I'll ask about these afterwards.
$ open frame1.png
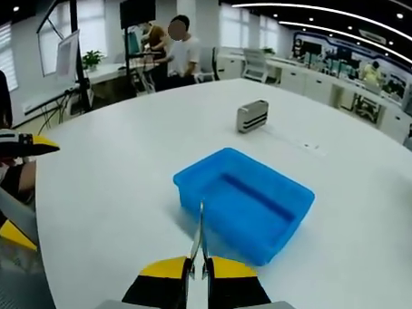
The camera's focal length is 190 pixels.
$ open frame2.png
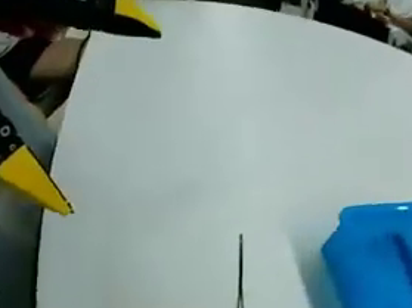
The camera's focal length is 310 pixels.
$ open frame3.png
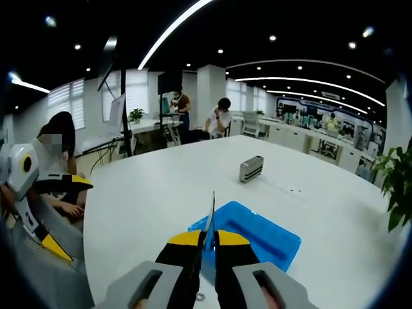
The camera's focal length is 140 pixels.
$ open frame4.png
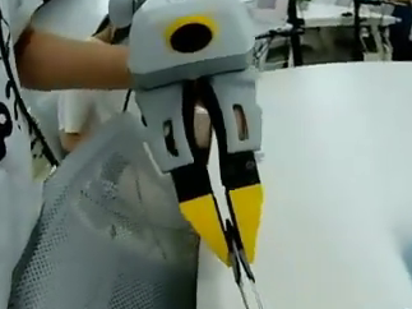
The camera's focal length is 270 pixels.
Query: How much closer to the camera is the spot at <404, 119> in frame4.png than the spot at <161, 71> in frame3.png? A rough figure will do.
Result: 332 centimeters
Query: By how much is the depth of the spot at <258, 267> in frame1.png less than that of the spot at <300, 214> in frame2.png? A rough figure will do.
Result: 8 centimeters
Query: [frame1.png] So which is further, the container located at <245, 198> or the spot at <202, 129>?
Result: the spot at <202, 129>
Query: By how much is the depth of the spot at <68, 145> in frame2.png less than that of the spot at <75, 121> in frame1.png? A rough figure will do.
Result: 28 centimeters
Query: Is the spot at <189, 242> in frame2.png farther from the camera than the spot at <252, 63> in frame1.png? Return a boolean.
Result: false
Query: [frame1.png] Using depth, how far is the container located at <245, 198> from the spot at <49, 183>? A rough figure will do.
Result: about 39 centimeters
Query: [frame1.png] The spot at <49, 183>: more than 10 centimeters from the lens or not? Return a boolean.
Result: true
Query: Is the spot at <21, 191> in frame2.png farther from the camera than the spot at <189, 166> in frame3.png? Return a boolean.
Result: false
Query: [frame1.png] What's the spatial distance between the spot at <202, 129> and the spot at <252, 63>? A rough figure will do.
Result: about 269 centimeters
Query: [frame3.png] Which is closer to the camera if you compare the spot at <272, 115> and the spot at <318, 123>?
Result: the spot at <318, 123>
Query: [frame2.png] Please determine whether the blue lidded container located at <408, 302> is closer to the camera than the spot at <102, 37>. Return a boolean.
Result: true
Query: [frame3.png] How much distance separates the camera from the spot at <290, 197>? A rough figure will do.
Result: about 36 centimeters
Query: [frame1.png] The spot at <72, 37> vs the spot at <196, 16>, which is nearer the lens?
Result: the spot at <72, 37>
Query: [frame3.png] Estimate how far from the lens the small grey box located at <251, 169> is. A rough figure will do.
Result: about 44 centimeters
